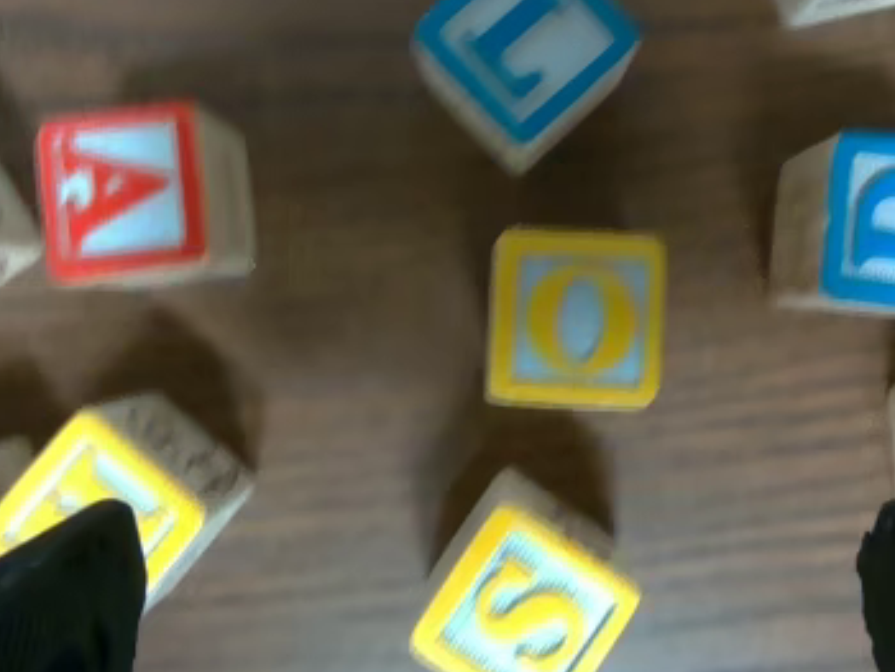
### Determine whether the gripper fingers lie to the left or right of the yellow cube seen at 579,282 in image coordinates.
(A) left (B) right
(A)

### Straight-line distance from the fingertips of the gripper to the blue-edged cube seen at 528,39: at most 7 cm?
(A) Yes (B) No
(B)

